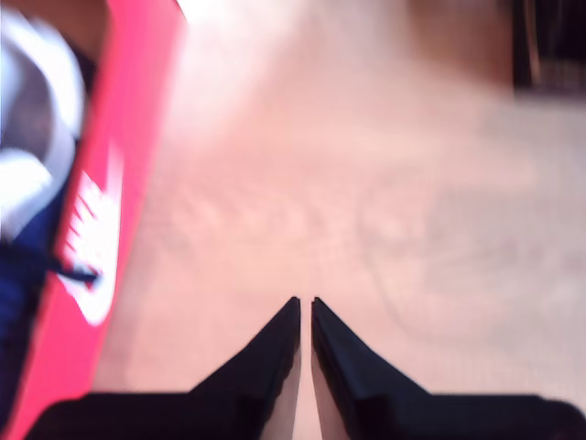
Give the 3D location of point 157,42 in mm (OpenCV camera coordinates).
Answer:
(-97, -123, 291)

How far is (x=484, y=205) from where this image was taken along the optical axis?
0.288m

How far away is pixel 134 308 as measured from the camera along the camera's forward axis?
0.307 meters

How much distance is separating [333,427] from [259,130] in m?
0.249

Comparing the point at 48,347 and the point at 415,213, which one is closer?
the point at 48,347

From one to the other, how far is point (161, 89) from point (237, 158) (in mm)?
77

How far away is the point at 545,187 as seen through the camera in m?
0.285

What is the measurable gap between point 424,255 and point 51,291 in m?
0.231

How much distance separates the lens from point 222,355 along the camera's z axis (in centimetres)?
29.6

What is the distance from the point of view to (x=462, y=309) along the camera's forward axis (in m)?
0.282

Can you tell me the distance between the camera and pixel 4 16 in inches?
8.64

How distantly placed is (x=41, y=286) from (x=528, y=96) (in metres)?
0.331

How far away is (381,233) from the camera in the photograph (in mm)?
293

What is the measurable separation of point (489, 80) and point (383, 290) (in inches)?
6.54

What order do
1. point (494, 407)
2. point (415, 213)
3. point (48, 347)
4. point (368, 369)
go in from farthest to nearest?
1. point (415, 213)
2. point (48, 347)
3. point (368, 369)
4. point (494, 407)

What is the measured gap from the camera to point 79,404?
56mm

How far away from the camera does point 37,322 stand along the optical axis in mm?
231

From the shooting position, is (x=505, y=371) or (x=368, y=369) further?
(x=505, y=371)

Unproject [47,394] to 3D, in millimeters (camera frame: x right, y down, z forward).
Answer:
(-150, 105, 250)

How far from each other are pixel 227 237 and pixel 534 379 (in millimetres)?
227

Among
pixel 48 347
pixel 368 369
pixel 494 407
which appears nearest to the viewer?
pixel 494 407

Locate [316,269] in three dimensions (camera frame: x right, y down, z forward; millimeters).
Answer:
(13, 35, 296)

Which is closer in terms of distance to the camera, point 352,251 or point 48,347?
point 48,347
